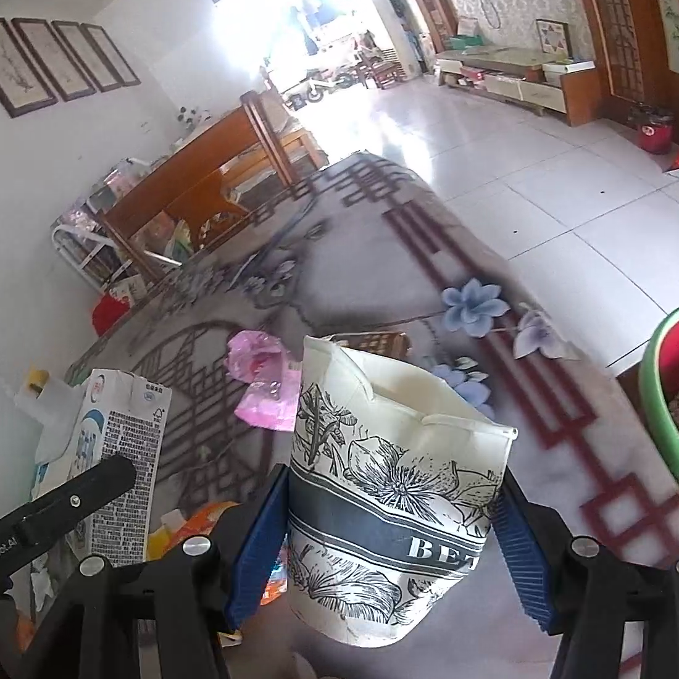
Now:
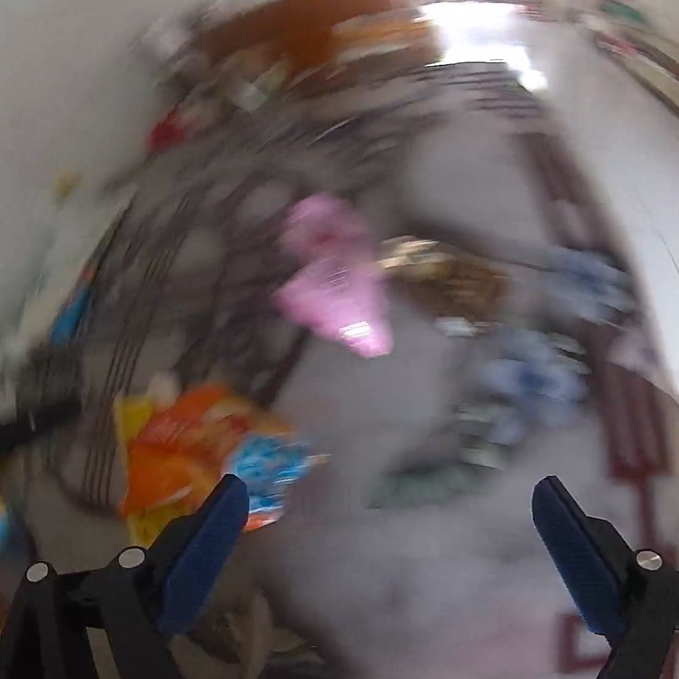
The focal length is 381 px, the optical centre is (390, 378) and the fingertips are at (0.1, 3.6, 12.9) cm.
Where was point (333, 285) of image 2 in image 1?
[271, 396]
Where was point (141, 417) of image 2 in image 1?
[161, 541]
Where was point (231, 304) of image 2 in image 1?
[208, 439]
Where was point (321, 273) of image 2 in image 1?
[259, 391]
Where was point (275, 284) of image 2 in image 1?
[233, 411]
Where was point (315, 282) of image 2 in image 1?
[256, 397]
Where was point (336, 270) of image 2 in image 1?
[270, 384]
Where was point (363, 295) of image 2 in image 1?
[293, 396]
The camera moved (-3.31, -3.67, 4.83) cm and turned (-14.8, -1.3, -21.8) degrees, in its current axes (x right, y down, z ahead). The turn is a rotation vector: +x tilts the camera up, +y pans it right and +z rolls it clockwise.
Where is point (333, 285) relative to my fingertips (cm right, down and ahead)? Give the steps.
Match in image 1: (271, 396)
Lens distortion: small
Corrected for the turn = (271, 396) rotated by (14.8, 1.3, 21.8) degrees = (297, 253)
Parallax in x = 297 − 333 = -36 px
Pixels from centre = 297 − 390 = -93 px
Depth = (focal length × move right − pixels from centre × move ahead) / parallax = (381 × (-3.31) − (-93) × 4.83) / (-36) = (-1261.11 − (-449.19)) / (-36) = -811.92 / (-36) = 22.6 cm
Right of the camera ≈ -3.4 cm
Down from the camera ≈ -5.7 cm
Offset = (right, down, depth) − fingertips = (-3.4, -5.7, 22.6) − (0.1, 3.6, 12.9) = (-3.5, -9.3, 9.7) cm
Would closing now pinch that exact spot? no
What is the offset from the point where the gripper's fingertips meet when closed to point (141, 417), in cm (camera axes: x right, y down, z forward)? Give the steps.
Match in image 1: (161, 541)
Lens distortion: too large to triangulate
Depth by eye ≈ 22.3 cm
Right of the camera ≈ -17.4 cm
Down from the camera ≈ 2.7 cm
Offset = (right, down, depth) − fingertips = (-17.4, 2.7, 22.3) − (0.1, 3.6, 12.9) = (-17.5, -0.9, 9.4) cm
Would closing now pinch that exact spot? no
